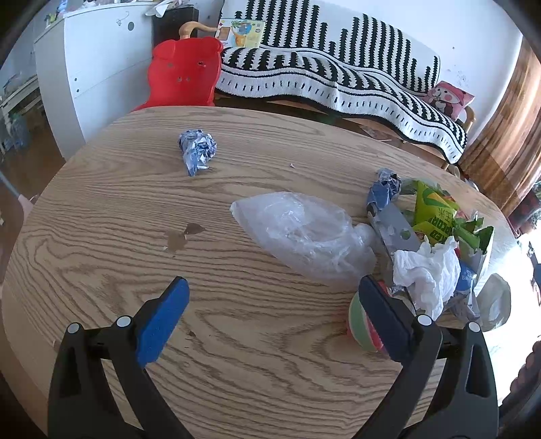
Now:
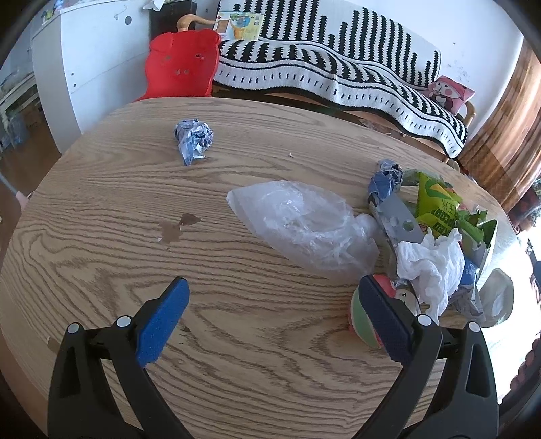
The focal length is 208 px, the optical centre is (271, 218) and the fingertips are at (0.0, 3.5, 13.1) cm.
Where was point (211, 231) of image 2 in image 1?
[215, 240]
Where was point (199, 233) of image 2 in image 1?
[204, 242]
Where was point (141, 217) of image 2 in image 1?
[148, 226]
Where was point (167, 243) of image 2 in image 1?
[173, 252]
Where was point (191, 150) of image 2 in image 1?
[195, 161]
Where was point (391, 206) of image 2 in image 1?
[389, 215]
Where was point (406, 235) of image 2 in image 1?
[403, 244]
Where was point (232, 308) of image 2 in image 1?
[236, 314]
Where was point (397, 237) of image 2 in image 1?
[394, 245]
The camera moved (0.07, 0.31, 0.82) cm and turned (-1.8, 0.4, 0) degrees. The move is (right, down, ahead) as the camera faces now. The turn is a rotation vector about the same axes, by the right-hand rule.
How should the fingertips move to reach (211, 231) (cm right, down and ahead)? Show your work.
Match in image 1: (215, 240)
Lens distortion: small
With the camera's turn undone = (215, 240) rotated by (1.8, -0.4, 0) degrees = (214, 233)
Parallax in x = 214 - 211 = 3 px, too small to triangulate
Depth by eye ≈ 17.6 cm
Right of the camera = (x - centre x) * depth / focal length = (211 - 271) * 17.6 / 208 = -5.1 cm
Down from the camera = (y - centre y) * depth / focal length = (231 - 218) * 17.6 / 208 = 1.1 cm
From the fingertips = (right, down, depth) - fingertips = (-5.1, 1.1, 17.6) - (0.0, 3.5, 13.1) = (-5.1, -2.4, 4.5) cm
Would closing now pinch that exact spot? no
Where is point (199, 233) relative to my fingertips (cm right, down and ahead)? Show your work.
Match in image 1: (204, 242)
Lens distortion: small
With the camera's turn undone = (204, 242) rotated by (1.8, -0.4, 0) degrees = (203, 235)
Parallax in x = 203 - 199 = 4 px, too small to triangulate
Depth by eye ≈ 17.3 cm
Right of the camera ≈ -6.3 cm
Down from the camera ≈ 1.3 cm
From the fingertips = (right, down, depth) - fingertips = (-6.3, 1.3, 17.3) - (0.0, 3.5, 13.1) = (-6.3, -2.2, 4.2) cm
Would closing now pinch that exact spot? no
